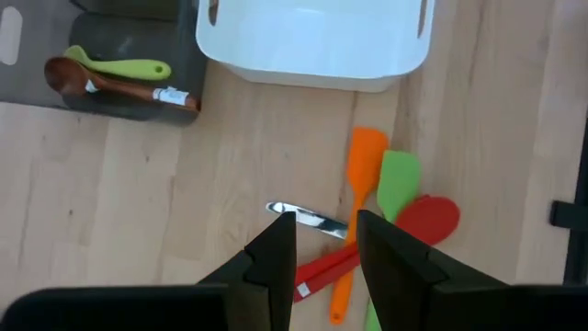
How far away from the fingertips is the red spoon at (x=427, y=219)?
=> 8.5in
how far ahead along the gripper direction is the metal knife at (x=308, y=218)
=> 7.4in
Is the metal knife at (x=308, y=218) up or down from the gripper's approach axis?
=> down
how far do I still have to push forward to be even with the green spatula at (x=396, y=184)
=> 6.7in
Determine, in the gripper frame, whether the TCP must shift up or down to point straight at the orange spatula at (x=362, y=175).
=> down
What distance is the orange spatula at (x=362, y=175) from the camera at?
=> 12.2in
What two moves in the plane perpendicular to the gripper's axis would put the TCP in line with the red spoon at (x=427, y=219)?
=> right: 4.6in, then down: 3.5in
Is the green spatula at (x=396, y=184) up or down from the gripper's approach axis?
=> down
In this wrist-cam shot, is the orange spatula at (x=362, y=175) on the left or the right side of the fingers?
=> right
